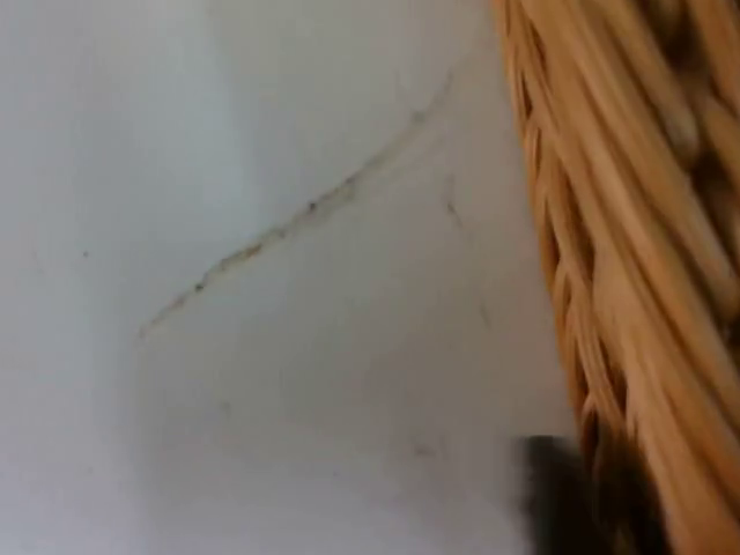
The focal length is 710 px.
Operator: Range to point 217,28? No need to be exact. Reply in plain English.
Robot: From where the picture was taken, point 217,28 is about 116 mm away.
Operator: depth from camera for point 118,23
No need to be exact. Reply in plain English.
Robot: The z-distance from the camera to point 118,23 is 112 mm.
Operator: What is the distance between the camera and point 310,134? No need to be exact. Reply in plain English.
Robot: From where the picture was taken, point 310,134 is about 119 mm away.
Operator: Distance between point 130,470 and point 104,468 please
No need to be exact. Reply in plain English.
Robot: The vector from point 130,470 to point 104,468 has a length of 4 mm.
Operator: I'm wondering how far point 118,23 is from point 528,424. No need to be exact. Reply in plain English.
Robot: Point 528,424 and point 118,23 are 96 mm apart.
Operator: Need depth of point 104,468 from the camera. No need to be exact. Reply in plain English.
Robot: The z-distance from the camera to point 104,468 is 111 mm.
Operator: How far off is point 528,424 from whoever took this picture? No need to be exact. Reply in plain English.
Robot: Point 528,424 sits 129 mm from the camera.
